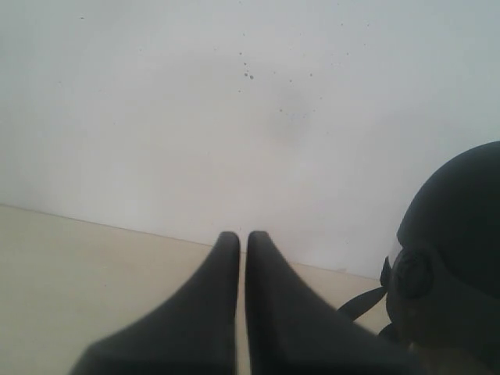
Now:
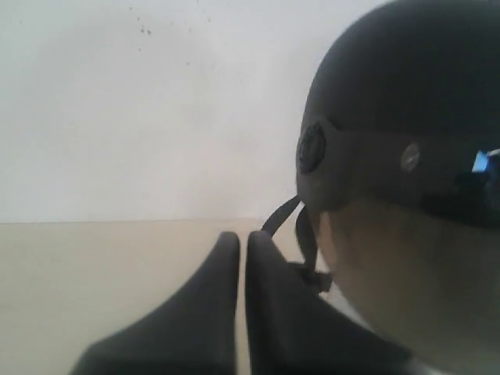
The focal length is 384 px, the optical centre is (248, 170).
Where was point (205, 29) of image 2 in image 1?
[305, 81]
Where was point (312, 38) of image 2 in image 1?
[411, 104]
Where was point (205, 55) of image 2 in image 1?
[300, 104]
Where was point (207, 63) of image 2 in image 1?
[299, 112]
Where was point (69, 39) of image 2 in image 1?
[179, 73]
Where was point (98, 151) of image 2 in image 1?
[180, 177]
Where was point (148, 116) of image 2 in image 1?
[232, 152]
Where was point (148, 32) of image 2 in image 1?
[251, 77]
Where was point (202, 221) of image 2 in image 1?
hidden
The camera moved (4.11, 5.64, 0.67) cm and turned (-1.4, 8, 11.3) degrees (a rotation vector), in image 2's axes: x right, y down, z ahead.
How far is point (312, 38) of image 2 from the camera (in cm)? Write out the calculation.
Same point in image 1: (411, 104)
Lens distortion: small
Without the rotation = (411, 104) rotated by (1.4, -8, -11.3) degrees = (336, 73)
Shift in y = 73 - 38 = 35 px
Pixels from centre = 73 - 170 = -97 px
Depth = (focal length * move down - pixels from centre * move ahead) / shift = (384 * 5.64 - (-97) * 0.67) / 35 = (2165.76 - (-64.99)) / 35 = 2230.75 / 35 = 63.7 cm
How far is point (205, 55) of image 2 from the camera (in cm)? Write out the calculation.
Same point in image 1: (300, 104)
Lens distortion: small
Without the rotation = (300, 104) rotated by (1.4, -8, -11.3) degrees = (232, 91)
Shift in y = 91 - 55 = 36 px
Pixels from centre = 91 - 170 = -79 px
Depth = (focal length * move down - pixels from centre * move ahead) / shift = (384 * 5.64 - (-79) * 0.67) / 36 = (2165.76 - (-52.93)) / 36 = 2218.69 / 36 = 61.6 cm
